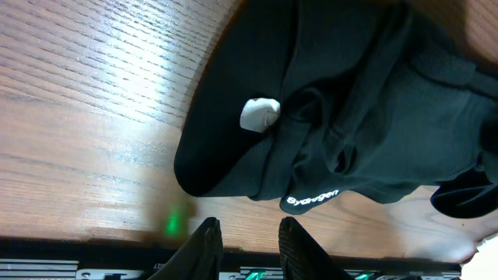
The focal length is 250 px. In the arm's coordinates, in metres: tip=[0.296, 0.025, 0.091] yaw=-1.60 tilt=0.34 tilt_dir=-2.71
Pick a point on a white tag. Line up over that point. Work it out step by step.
White tag: pixel (260, 115)
Where the gripper would land: (227, 93)
Gap right in the picture ≈ 0.021 m
Gap up in the picture ≈ -0.016 m
Picture right, in the arm's axes = (cos(yaw), sin(yaw)) = (cos(-1.60), sin(-1.60)) = (-0.029, -1.000)
Picture up, in the arm's axes = (-sin(yaw), cos(yaw)) = (1.000, -0.029)
Move = gap right × picture right + gap up × picture up = 0.021 × (-0.029, -1.000) + (-0.016) × (1.000, -0.029) = (-0.017, -0.021) m
Target = tip + move = (0.296, 0.025) + (-0.017, -0.021) = (0.279, 0.004) m
Length of the move = √((-0.017)² + (-0.021)²) = 0.027 m
Lined up already (within 0.02 m)? 0.027 ≥ 0.02, so no
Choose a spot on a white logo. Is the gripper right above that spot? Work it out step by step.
White logo: pixel (292, 201)
Where the gripper would land: (227, 93)
Gap right in the picture ≈ 0.048 m
Gap up in the picture ≈ -0.094 m
Picture right, in the arm's axes = (cos(yaw), sin(yaw)) = (cos(-1.60), sin(-1.60)) = (-0.029, -1.000)
Picture up, in the arm's axes = (-sin(yaw), cos(yaw)) = (1.000, -0.029)
Move = gap right × picture right + gap up × picture up = 0.048 × (-0.029, -1.000) + (-0.094) × (1.000, -0.029) = (-0.095, -0.045) m
Target = tip + move = (0.296, 0.025) + (-0.095, -0.045) = (0.201, -0.020) m
Length of the move = √((-0.095)² + (-0.045)²) = 0.105 m
Lined up (within 0.02 m)? 0.105 ≥ 0.02, so no
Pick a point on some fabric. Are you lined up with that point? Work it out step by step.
Fabric: pixel (384, 129)
Where the gripper would land: (227, 93)
Gap right in the picture ≈ 0.103 m
Gap up in the picture ≈ -0.021 m
Picture right, in the arm's axes = (cos(yaw), sin(yaw)) = (cos(-1.60), sin(-1.60)) = (-0.029, -1.000)
Picture up, in the arm's axes = (-sin(yaw), cos(yaw)) = (1.000, -0.029)
Move = gap right × picture right + gap up × picture up = 0.103 × (-0.029, -1.000) + (-0.021) × (1.000, -0.029) = (-0.024, -0.102) m
Target = tip + move = (0.296, 0.025) + (-0.024, -0.102) = (0.272, -0.077) m
Length of the move = √((-0.024)² + (-0.102)²) = 0.105 m
Lined up (within 0.02 m)? 0.105 ≥ 0.02, so no
